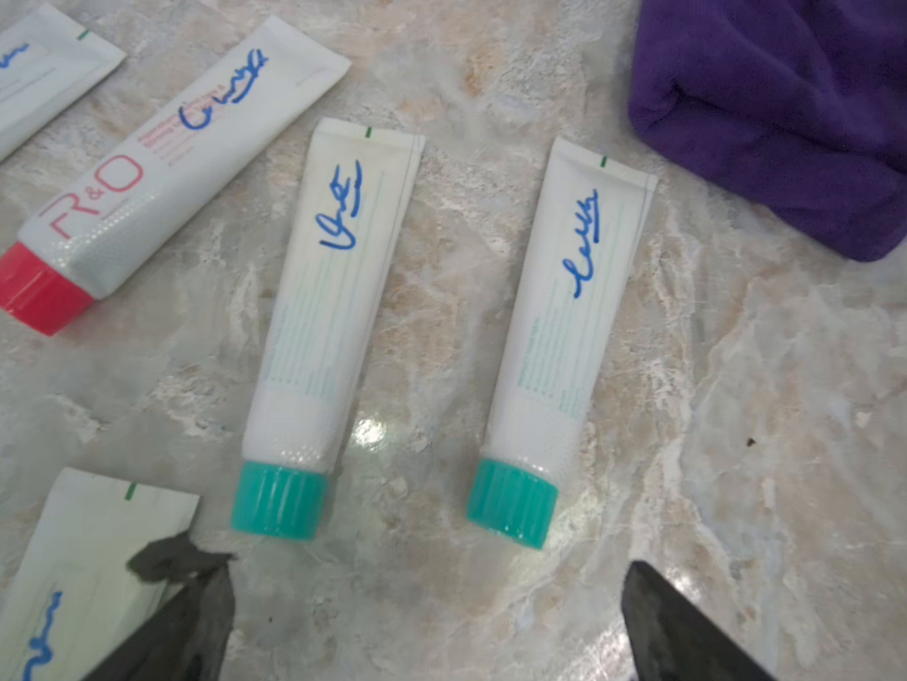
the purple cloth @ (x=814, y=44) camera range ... 20 centimeters.
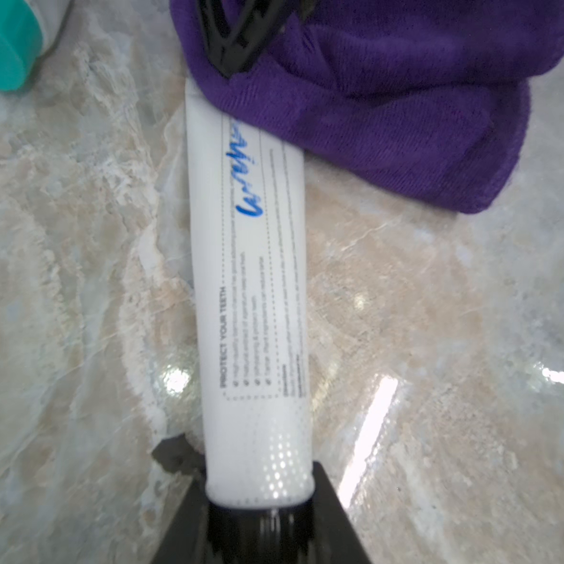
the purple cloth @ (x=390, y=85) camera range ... 12 centimeters.
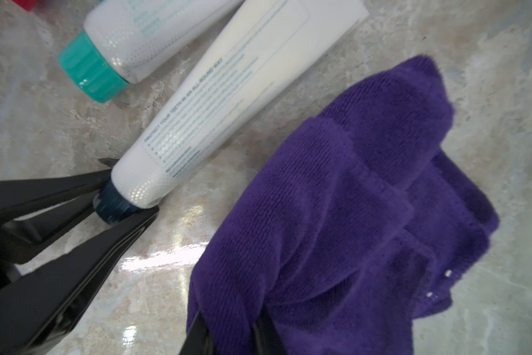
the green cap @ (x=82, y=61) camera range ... 10 centimeters.
